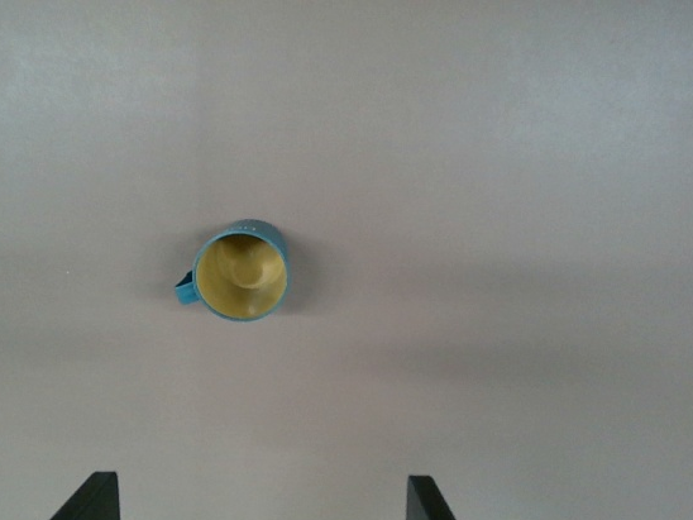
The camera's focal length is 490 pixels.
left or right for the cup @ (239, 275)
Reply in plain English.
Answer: Horizontally, the cup @ (239, 275) is offset from the gripper to the left.
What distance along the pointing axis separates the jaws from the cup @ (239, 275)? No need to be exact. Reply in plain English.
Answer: The axial distance from the jaws to the cup @ (239, 275) is 0.37 m.
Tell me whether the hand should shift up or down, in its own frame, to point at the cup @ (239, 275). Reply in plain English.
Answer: For pointing at the cup @ (239, 275), the required vertical shift in gripper coordinates is up.
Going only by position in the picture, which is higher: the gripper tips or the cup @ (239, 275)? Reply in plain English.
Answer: The cup @ (239, 275) is higher in the picture.
